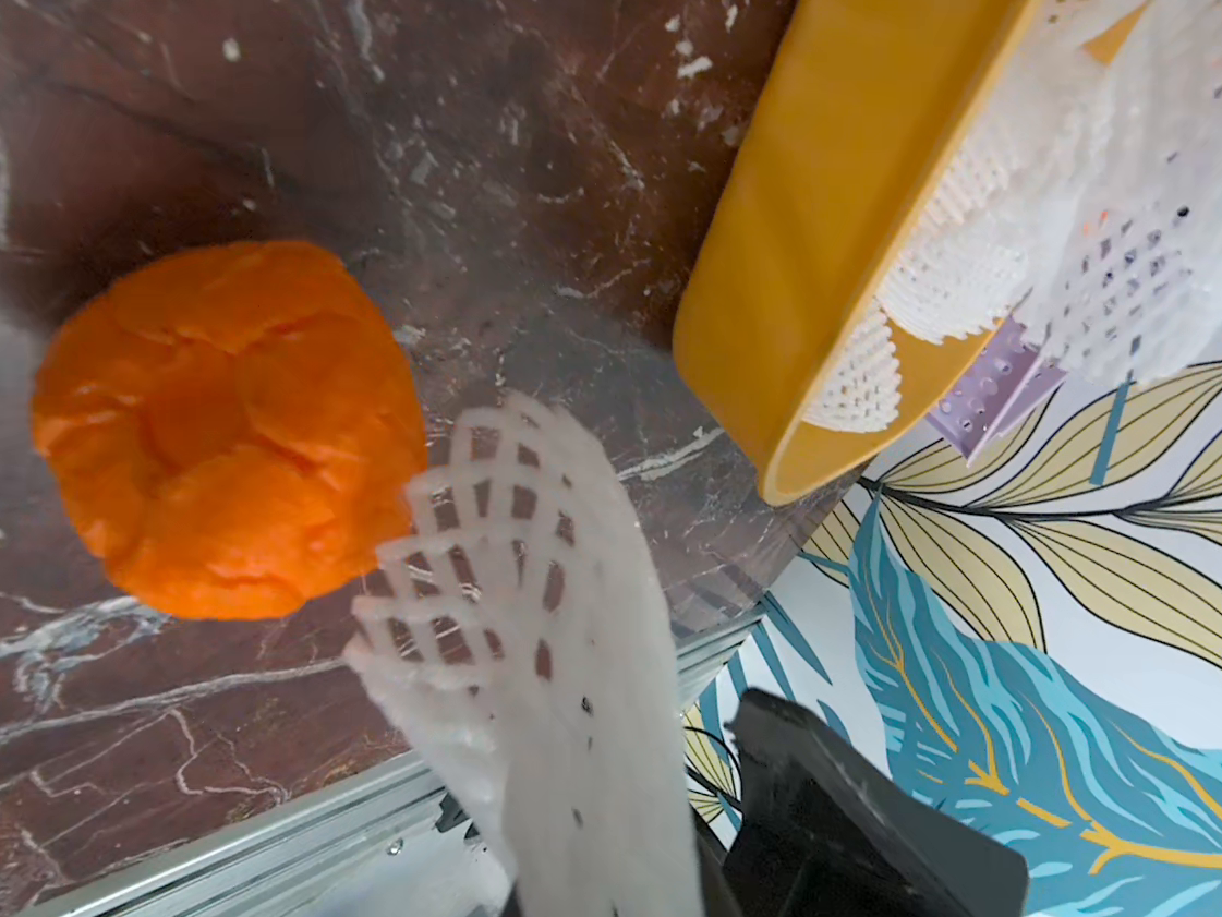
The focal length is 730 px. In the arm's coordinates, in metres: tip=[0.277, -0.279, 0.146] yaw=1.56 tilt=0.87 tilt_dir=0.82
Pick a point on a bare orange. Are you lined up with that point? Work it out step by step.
Bare orange: pixel (228, 430)
Where the gripper would land if lowered vertically: (201, 298)
Error right in the image ~ -0.008 m, after correcting for the viewing angle (in raw pixels, the point is right of the landing spot)
Error up in the image ~ 0.023 m, after correcting for the viewing angle (in raw pixels, the point is below the landing spot)
Image right, in the arm's axes = (cos(yaw), sin(yaw)) = (cos(1.56), sin(1.56)) = (0.011, 1.000)
Image up, in the arm's axes = (-sin(yaw), cos(yaw)) = (-1.000, 0.011)
Move = error right * image right + error up * image up = -0.008 * (0.011, 1.000) + 0.023 * (-1.000, 0.011) = (-0.023, -0.008) m
Target = tip + move = (0.277, -0.279) + (-0.023, -0.008) = (0.254, -0.287) m
Distance to move = sqrt((-0.023)**2 + (-0.008)**2) = 0.024 m
Lined up (within 0.02 m)? 0.024 >= 0.02, so no
